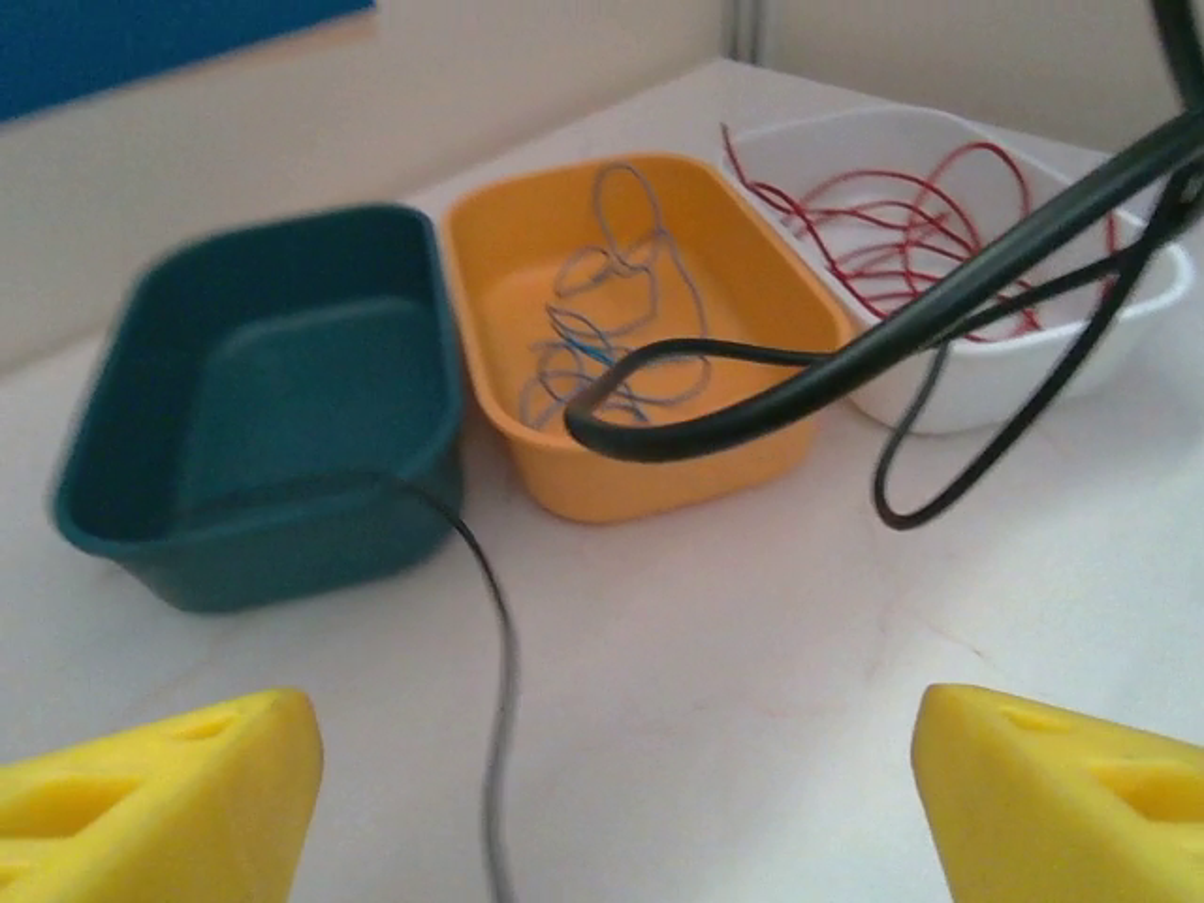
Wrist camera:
**What distance is there between the teal bin at pixel column 277, row 394 and the orange bin at pixel column 512, row 234, in millimetres?**
169 millimeters

**Can the hand, opened 90 millimeters, get around the teal bin at pixel column 277, row 394?**
no

**What's the range from the camera to the orange bin at pixel column 512, row 234, in millimetres?**
460 millimeters

